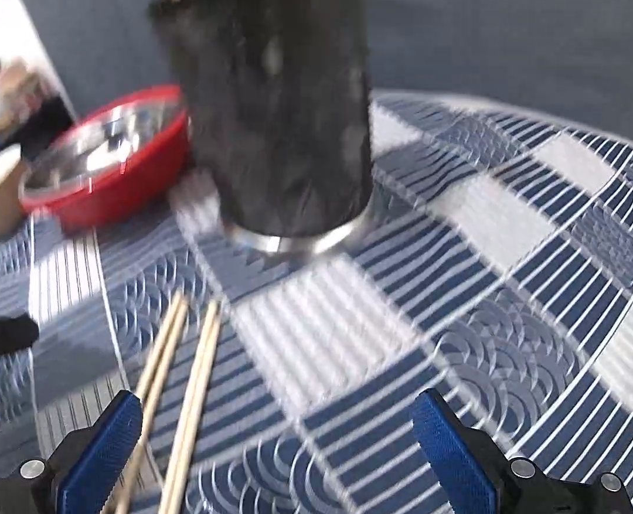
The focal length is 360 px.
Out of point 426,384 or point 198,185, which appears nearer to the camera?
point 426,384

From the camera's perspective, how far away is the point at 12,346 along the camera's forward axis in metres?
0.117

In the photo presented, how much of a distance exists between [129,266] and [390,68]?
31.4 centimetres

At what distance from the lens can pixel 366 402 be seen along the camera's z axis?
0.158 metres

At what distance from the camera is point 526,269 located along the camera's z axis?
0.199 m

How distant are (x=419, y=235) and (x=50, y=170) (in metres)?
0.334

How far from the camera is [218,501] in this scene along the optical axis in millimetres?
130

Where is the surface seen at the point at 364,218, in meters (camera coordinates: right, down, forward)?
(0.031, -0.025, 0.231)

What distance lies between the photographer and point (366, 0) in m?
0.286

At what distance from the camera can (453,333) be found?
177 mm

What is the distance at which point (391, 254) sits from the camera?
0.217 metres

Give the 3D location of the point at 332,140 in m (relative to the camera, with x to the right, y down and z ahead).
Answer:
(0.009, -0.058, 0.172)

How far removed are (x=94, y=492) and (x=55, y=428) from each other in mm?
142

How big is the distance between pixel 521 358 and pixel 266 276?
0.154m

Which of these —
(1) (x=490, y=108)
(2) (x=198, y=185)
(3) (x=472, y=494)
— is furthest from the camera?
(1) (x=490, y=108)

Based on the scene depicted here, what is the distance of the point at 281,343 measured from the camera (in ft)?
0.601

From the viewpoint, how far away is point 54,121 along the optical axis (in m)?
0.436

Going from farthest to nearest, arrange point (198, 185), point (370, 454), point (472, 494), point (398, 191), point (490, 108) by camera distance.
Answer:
point (490, 108), point (198, 185), point (398, 191), point (370, 454), point (472, 494)

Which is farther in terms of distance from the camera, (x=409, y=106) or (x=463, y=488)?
(x=409, y=106)

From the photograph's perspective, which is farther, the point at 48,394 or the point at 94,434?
the point at 48,394

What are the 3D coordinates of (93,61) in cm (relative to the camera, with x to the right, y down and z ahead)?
(-30.0, -29.0, 38.3)

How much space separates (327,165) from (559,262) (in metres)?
0.164

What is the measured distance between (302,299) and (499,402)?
0.120 meters
